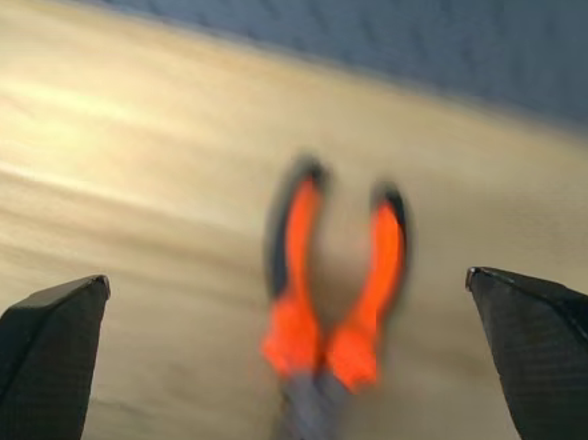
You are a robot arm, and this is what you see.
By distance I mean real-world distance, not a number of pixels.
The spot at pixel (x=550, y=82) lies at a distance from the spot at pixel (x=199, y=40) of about 7.3 inches.
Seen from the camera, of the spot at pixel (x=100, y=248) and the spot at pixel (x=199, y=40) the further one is the spot at pixel (x=199, y=40).
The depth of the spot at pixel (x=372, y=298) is 8.6 inches.
